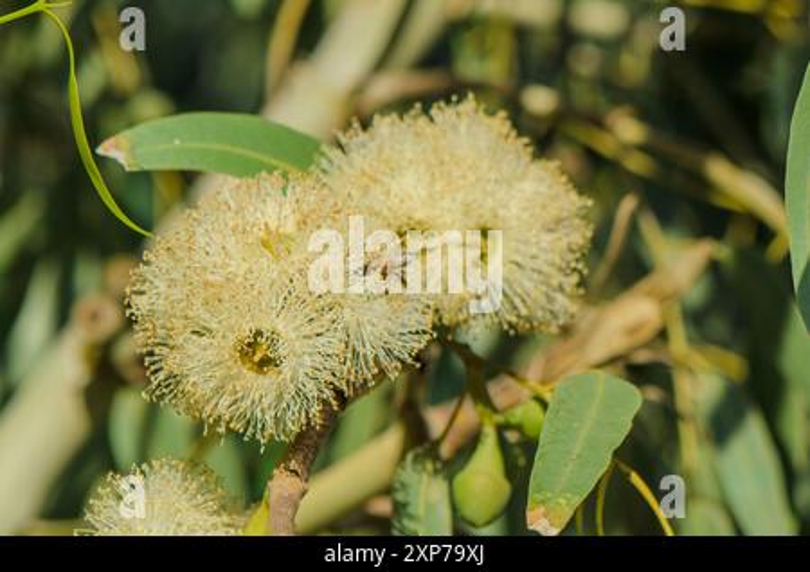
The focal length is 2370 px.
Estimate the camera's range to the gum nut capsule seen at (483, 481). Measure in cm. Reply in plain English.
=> Measured from the camera, the gum nut capsule seen at (483, 481) is 46.8cm away.
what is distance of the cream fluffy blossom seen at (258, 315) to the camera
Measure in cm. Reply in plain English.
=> The depth of the cream fluffy blossom seen at (258, 315) is 43.3cm.
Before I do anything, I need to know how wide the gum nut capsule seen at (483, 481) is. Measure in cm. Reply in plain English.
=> A grasp on the gum nut capsule seen at (483, 481) requires a jaw opening of about 1.1cm.
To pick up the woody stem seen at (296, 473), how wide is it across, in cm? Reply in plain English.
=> The breadth of the woody stem seen at (296, 473) is about 0.6cm.
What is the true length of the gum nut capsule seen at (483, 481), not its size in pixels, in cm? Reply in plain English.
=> Based on the photo, the length of the gum nut capsule seen at (483, 481) is estimated at 2.0cm.
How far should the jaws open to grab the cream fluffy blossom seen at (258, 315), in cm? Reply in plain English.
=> The cream fluffy blossom seen at (258, 315) is roughly 5.1cm across.
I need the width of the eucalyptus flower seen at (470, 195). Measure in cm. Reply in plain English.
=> Side to side, the width of the eucalyptus flower seen at (470, 195) is about 5.6cm.
